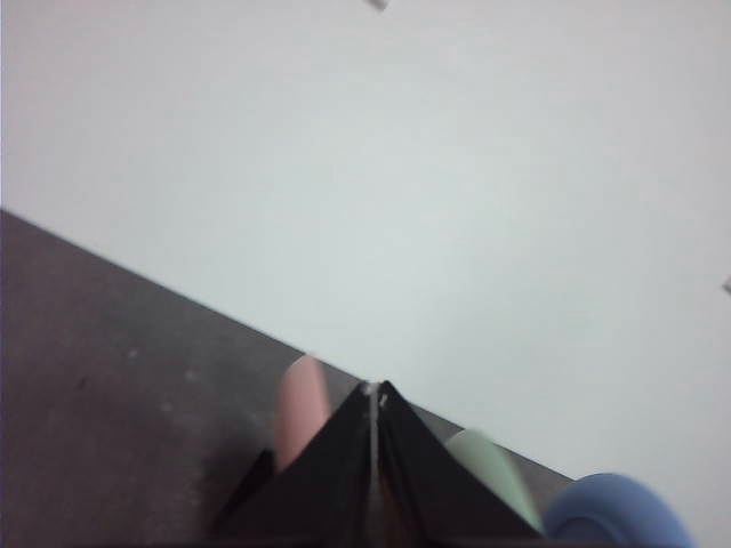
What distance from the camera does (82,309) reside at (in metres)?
0.572

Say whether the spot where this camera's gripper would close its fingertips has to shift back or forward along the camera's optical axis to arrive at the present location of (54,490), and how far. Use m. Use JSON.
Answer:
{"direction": "forward", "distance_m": 0.232}

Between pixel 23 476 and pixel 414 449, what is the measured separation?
1.222ft

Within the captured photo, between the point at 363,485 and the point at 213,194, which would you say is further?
the point at 213,194

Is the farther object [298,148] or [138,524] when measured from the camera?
[298,148]

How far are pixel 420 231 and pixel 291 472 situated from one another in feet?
2.283

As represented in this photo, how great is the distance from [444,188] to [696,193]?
1.365 ft

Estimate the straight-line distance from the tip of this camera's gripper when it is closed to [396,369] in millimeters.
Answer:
729

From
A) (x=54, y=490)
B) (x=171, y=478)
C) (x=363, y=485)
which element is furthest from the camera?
(x=171, y=478)

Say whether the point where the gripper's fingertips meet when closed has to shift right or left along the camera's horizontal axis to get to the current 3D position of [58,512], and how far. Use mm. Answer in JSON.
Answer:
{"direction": "left", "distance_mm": 209}

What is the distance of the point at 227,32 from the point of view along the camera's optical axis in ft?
2.092

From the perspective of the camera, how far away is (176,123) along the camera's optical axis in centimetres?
66.1

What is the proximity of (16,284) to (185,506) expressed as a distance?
0.311m

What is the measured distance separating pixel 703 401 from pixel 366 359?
0.655 metres

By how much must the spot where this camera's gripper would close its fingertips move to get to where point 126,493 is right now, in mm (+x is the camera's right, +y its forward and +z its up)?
(-185, 265, -134)

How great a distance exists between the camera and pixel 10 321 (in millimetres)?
483

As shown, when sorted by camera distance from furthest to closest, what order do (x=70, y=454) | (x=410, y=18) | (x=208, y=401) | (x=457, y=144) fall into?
1. (x=457, y=144)
2. (x=410, y=18)
3. (x=208, y=401)
4. (x=70, y=454)

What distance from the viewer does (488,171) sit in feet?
2.469

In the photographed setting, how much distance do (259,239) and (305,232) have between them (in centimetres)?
6.4

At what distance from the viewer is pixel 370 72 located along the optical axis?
0.681 metres

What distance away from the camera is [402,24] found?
669mm

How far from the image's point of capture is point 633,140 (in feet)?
2.547

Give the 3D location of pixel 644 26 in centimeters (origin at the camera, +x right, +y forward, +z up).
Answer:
(37.7, 72.5, 34.6)

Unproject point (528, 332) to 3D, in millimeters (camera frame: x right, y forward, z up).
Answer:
(253, 852, -96)

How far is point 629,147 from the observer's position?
778 mm

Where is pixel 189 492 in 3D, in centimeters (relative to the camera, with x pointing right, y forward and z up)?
(-15.1, 42.5, -17.8)

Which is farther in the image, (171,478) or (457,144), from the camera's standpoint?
(457,144)
